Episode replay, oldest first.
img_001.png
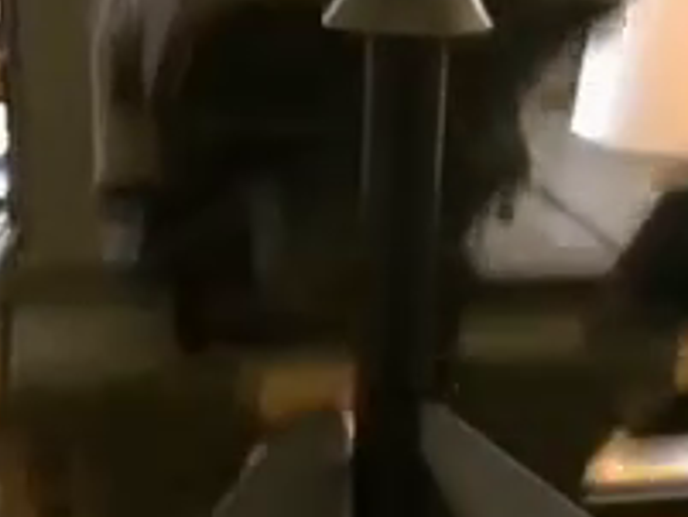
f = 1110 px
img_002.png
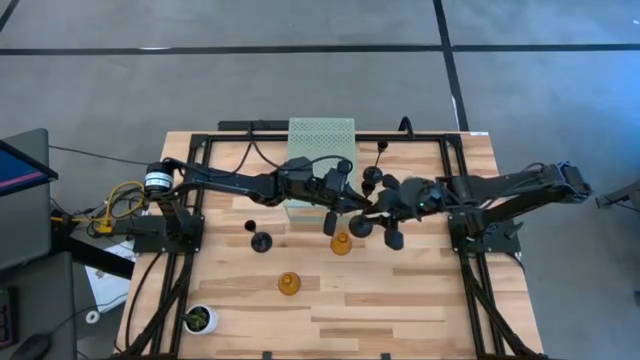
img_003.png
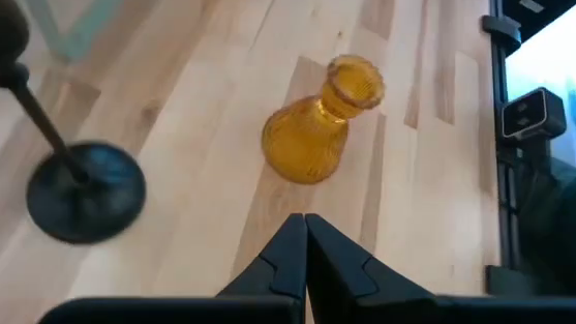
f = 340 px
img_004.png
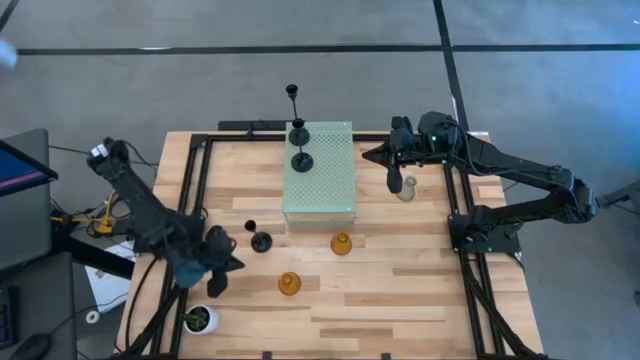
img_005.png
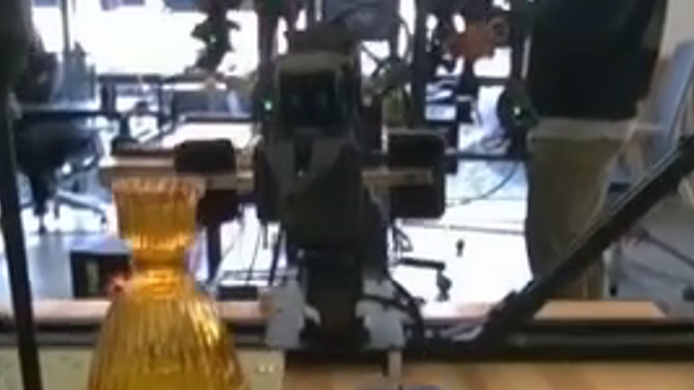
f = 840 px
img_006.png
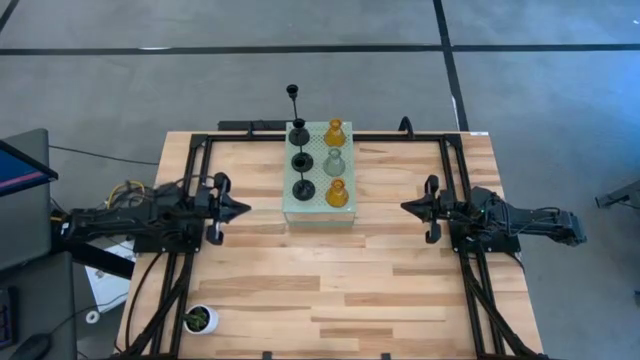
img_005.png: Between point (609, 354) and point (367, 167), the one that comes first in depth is point (367, 167).
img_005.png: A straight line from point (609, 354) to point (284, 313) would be 30.9 cm long.
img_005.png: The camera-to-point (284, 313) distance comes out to 80.2 cm.
